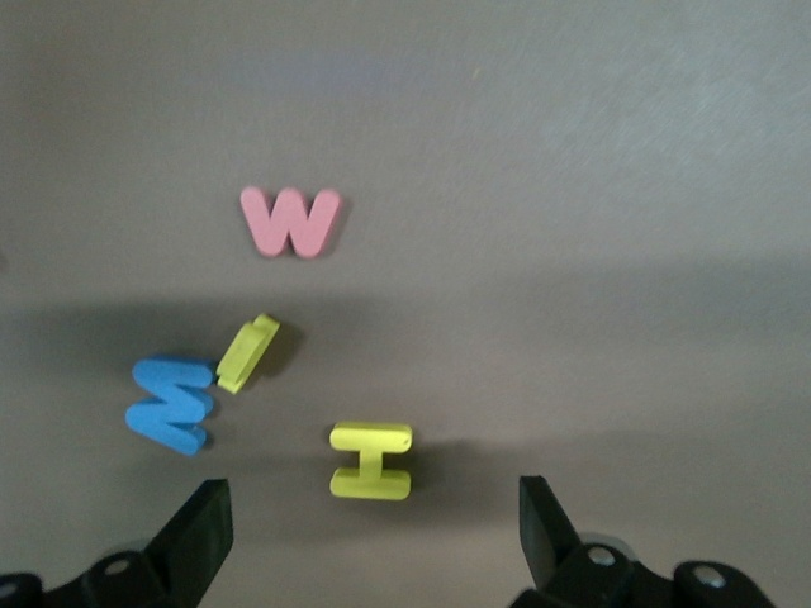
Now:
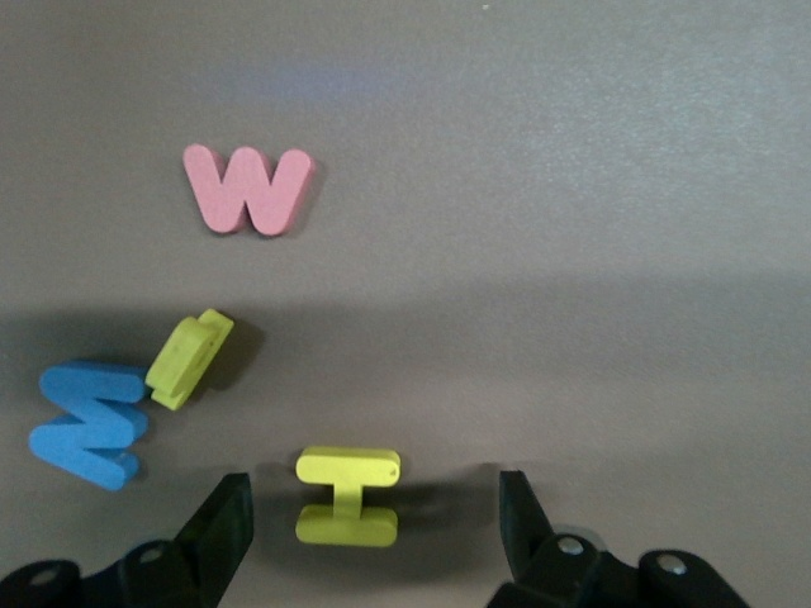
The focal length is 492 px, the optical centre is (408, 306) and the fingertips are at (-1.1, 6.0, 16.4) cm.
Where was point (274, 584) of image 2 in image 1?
[313, 528]
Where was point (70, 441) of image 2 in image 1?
[156, 417]
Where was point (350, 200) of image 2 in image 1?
[371, 227]
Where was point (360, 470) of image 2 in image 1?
[380, 440]
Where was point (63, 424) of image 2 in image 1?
[151, 404]
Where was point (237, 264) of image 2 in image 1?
[282, 279]
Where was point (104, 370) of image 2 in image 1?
[181, 362]
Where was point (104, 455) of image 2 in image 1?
[181, 428]
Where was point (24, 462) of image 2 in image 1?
[121, 433]
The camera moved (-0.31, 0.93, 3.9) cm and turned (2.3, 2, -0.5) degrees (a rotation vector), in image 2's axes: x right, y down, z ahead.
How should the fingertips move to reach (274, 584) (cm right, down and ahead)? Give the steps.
Match in image 1: (313, 528)
Lens distortion: small
With the camera's turn undone = (313, 528) rotated by (-2.3, -2, 0.5) degrees = (291, 553)
Shift in y = 553 - 584 = -31 px
Pixels from centre = 553 - 306 = 247 px
Depth = (focal length * move down - pixels from centre * move ahead) / shift = (492 * 0.93 - 247 * 3.9) / (-31) = (457.56 - 963.3) / (-31) = -505.74 / (-31) = 16.3 cm
Right of the camera = (x - centre x) * depth / focal length = (274 - 408) * 16.3 / 492 = -4.4 cm
Down from the camera = (y - centre y) * depth / focal length = (584 - 306) * 16.3 / 492 = 9.2 cm
Offset = (right, down, depth) - fingertips = (-4.4, 9.2, 16.3) - (-1.1, 6.0, 16.4) = (-3.3, 3.2, -0.1) cm
Between the fingers? no
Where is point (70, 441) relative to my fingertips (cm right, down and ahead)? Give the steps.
Match in image 1: (156, 417)
Lens distortion: small
With the camera's turn undone = (156, 417) rotated by (-2.3, -2, 0.5) degrees = (130, 438)
Shift in x = 130 - 70 = 60 px
Pixels from centre = 130 - 408 = -278 px
Depth = (focal length * move right - pixels from centre * move ahead) / shift = (492 * (-0.31) - (-278) * 3.9) / 60 = (-152.52 - (-1084.2)) / 60 = 931.68 / 60 = 15.5 cm
Right of the camera = (x - centre x) * depth / focal length = (70 - 408) * 15.5 / 492 = -10.6 cm
Down from the camera = (y - centre y) * depth / focal length = (441 - 306) * 15.5 / 492 = 4.3 cm
Offset = (right, down, depth) - fingertips = (-10.6, 4.3, 15.5) - (-1.1, 6.0, 16.4) = (-9.5, -1.7, -0.9) cm
Between the fingers? no
